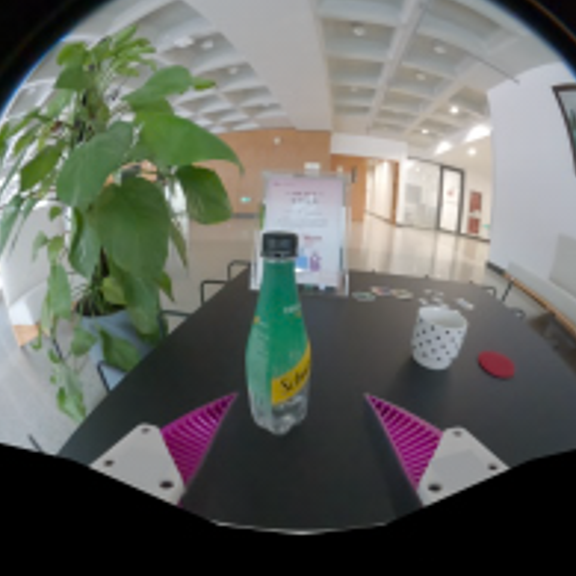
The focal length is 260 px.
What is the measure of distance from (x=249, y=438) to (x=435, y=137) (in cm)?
801.2

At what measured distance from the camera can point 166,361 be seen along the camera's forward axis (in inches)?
14.44

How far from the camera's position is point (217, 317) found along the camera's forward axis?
0.525 meters

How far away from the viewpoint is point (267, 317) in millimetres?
217

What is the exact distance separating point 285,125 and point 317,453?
310.26 inches

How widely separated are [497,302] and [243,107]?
6.320m

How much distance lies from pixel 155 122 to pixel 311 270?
0.523 metres

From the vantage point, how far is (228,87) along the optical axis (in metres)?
3.661

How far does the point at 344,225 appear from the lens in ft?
2.138

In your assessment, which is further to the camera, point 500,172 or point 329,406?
point 500,172

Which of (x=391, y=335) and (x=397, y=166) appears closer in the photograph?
(x=391, y=335)

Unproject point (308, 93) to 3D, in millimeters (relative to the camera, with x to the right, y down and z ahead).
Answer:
(330, -3743, 3862)

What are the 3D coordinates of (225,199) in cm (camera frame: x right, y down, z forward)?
(-20.9, -29.7, 81.4)

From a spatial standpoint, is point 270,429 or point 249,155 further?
point 249,155

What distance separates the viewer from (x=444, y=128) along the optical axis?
4.698 metres

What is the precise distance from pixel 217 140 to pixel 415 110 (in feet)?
19.276

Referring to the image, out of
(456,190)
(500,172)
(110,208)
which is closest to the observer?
(110,208)

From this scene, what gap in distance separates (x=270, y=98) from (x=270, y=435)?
6151mm

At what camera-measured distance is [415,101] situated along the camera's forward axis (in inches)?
152.09

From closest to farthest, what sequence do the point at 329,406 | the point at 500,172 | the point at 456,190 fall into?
the point at 329,406
the point at 500,172
the point at 456,190

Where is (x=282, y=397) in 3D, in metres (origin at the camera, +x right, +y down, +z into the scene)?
(-0.006, 0.103, 0.229)

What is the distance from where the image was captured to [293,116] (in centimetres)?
530.0

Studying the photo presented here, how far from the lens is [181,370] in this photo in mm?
350
